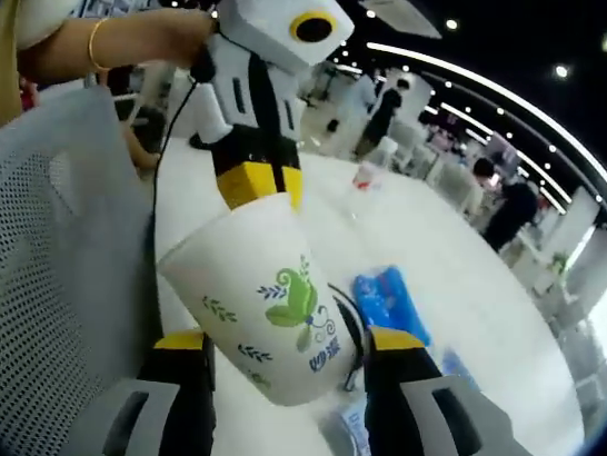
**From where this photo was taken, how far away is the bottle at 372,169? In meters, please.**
0.407 m

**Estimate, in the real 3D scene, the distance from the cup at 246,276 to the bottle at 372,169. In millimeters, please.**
393 mm

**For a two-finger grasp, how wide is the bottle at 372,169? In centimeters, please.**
5.1 cm

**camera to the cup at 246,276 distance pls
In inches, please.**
3.0 in

